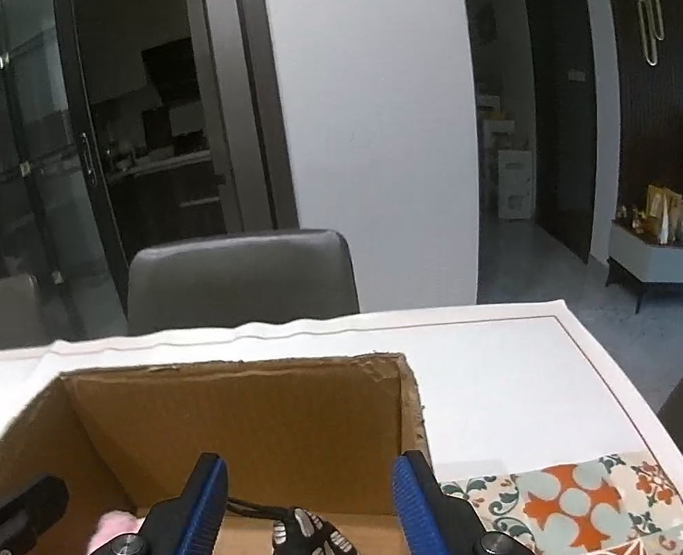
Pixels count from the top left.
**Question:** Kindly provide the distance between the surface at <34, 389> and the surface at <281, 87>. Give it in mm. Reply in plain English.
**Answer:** Estimated: 1048 mm.

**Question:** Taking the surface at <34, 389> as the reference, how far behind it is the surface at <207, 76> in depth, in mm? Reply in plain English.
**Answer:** 912 mm behind.

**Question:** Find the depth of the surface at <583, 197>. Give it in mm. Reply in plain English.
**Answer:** Maybe 2482 mm.

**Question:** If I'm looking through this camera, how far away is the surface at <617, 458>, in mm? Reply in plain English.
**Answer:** I'd say 299 mm.

